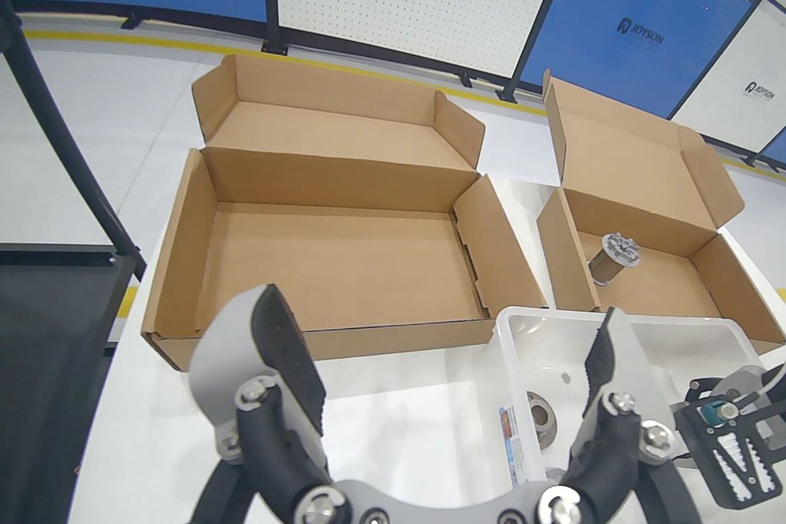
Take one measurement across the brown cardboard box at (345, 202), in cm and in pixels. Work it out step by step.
Actual size: about 32.9 cm
Edges: (172, 215), (493, 191)
Size in the image = sqrt((493 - 172)^2 + (215 - 191)^2) = 322 px
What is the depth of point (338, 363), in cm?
30.6
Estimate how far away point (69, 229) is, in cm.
88.9
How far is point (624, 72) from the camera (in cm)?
195.6
